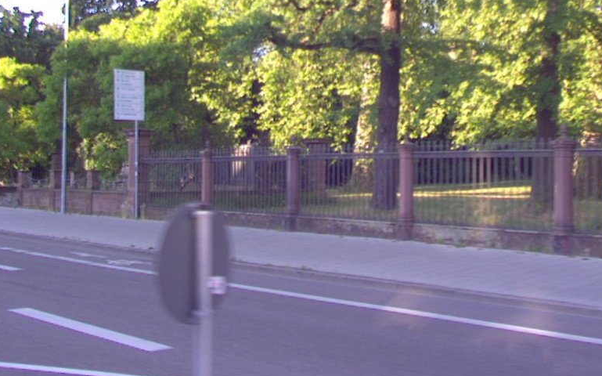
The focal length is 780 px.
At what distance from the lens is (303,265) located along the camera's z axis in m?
13.5

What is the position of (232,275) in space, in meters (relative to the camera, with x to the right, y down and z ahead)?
(-1.12, 1.41, 13.06)

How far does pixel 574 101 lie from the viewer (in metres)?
19.5

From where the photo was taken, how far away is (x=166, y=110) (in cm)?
2587

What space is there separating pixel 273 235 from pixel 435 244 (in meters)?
4.36

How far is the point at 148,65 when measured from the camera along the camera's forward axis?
1053 inches

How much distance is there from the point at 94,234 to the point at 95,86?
28.3 feet

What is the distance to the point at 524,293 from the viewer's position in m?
10.4

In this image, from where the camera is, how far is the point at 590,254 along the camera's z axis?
13448mm

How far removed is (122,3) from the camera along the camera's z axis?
5066cm

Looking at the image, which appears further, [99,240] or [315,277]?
[99,240]

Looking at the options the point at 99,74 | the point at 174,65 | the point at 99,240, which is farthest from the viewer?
the point at 99,74

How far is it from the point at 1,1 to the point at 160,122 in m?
32.7

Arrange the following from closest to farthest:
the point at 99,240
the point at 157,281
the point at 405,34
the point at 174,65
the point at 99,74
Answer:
the point at 157,281 → the point at 99,240 → the point at 405,34 → the point at 174,65 → the point at 99,74

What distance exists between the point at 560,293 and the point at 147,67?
63.8 ft

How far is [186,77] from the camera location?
2755 centimetres

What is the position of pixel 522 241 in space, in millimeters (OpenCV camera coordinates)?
(4125, 967, 14494)

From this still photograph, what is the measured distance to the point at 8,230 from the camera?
72.0ft

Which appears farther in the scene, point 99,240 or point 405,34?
point 405,34

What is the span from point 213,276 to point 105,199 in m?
14.5

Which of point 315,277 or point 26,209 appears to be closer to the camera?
point 315,277

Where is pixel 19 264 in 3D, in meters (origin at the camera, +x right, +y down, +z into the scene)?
(-5.06, 1.33, 14.22)

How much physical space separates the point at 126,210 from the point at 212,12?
23.1 feet
